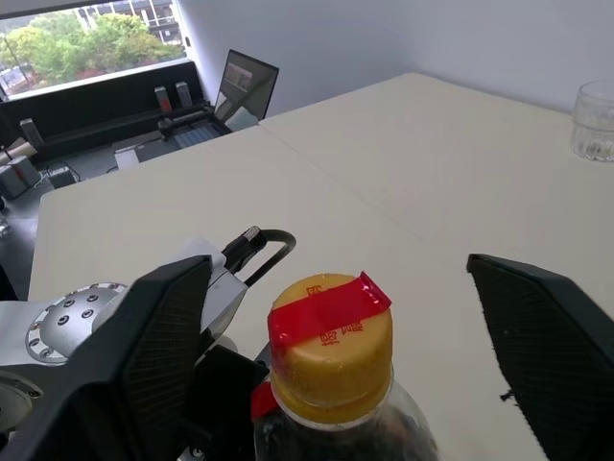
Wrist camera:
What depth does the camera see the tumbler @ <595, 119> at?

Estimated at 48.2 cm.

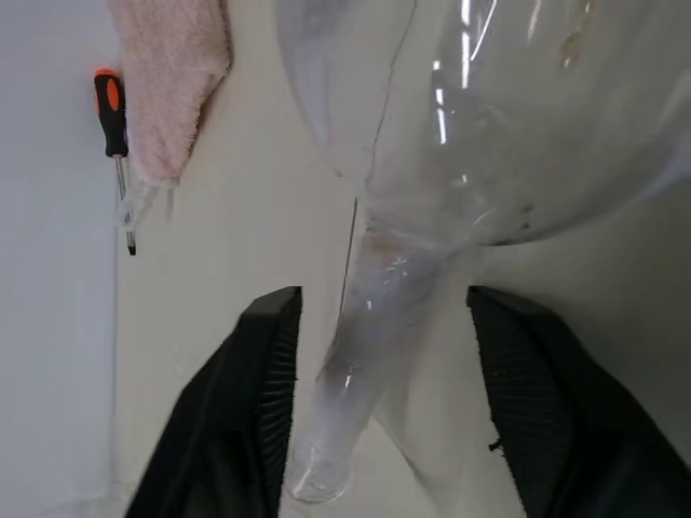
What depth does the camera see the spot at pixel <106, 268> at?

Estimated at 56.0 cm.

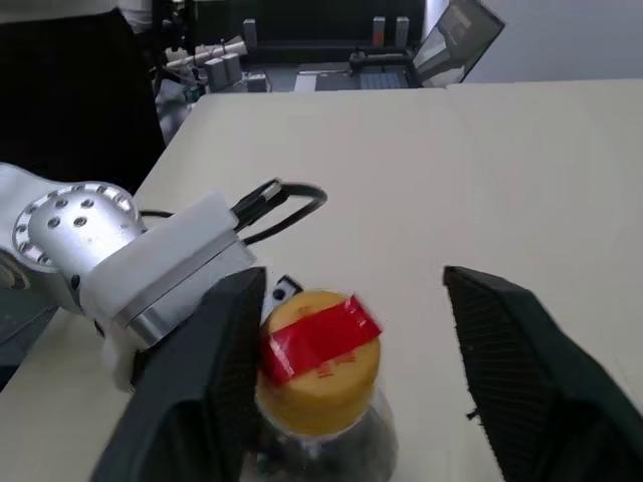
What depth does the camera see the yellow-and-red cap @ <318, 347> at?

Estimated at 8.7 cm.

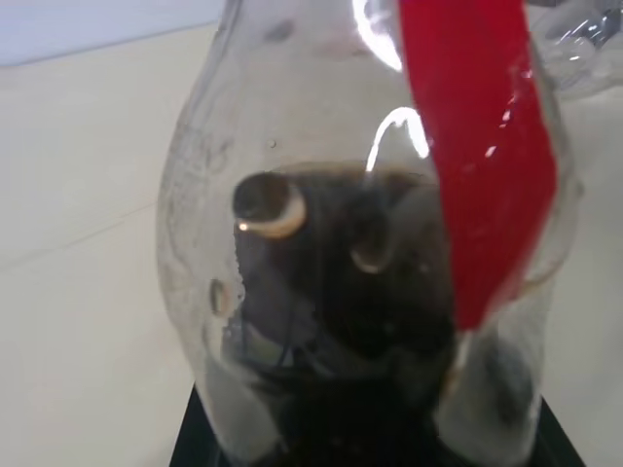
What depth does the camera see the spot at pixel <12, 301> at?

Estimated at 20.5 cm.

